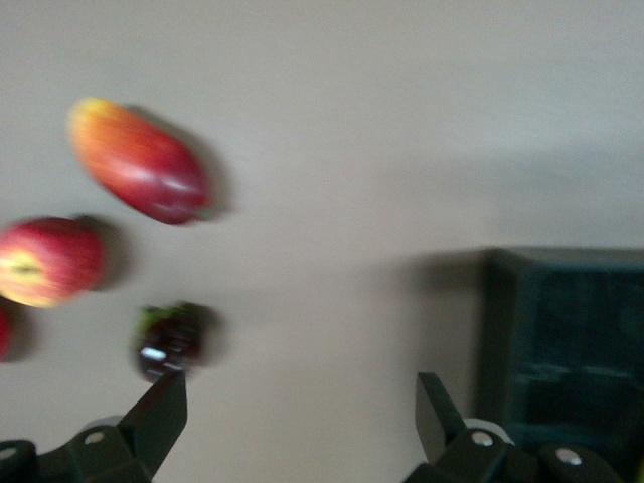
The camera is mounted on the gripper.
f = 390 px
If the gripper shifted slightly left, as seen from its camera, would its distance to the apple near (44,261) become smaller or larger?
smaller

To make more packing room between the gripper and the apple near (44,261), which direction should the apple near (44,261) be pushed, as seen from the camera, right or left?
left

